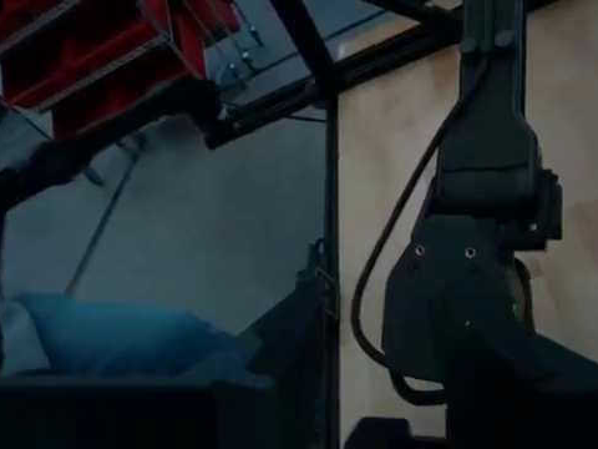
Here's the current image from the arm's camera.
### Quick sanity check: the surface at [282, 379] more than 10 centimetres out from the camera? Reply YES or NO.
NO

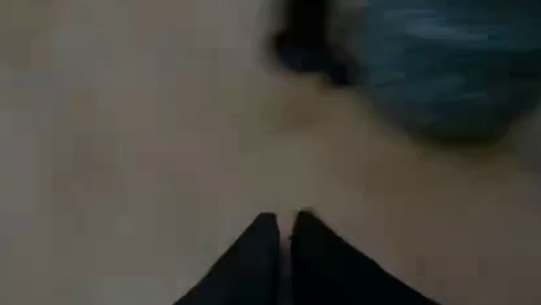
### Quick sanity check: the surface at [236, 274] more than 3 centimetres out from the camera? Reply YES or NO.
YES

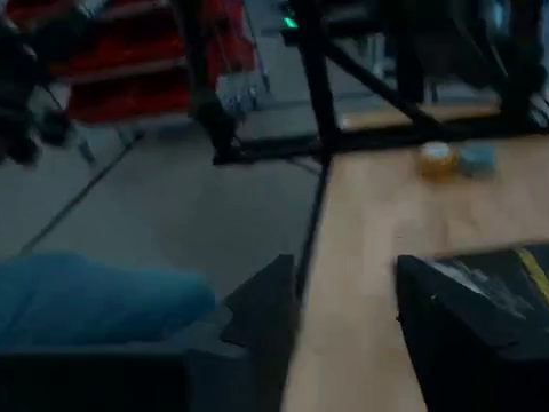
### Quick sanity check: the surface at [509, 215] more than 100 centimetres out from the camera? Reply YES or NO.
NO

